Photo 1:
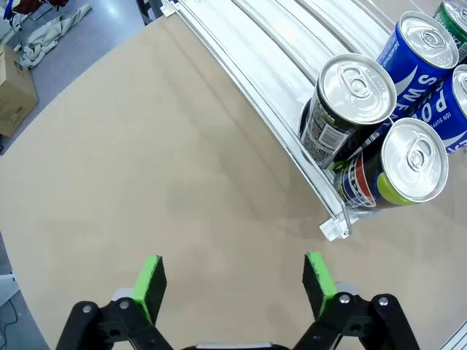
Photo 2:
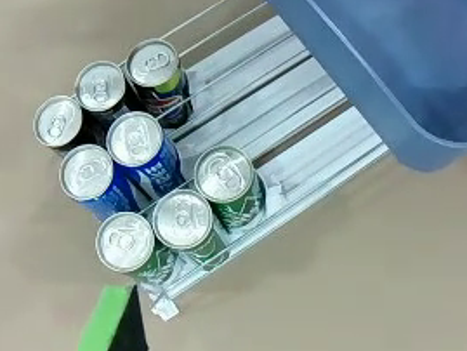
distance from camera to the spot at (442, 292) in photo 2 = 619 mm.
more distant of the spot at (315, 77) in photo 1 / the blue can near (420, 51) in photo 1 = The spot at (315, 77) in photo 1.
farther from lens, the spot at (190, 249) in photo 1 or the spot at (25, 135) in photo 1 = The spot at (25, 135) in photo 1.
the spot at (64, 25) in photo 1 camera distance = 1494 mm.
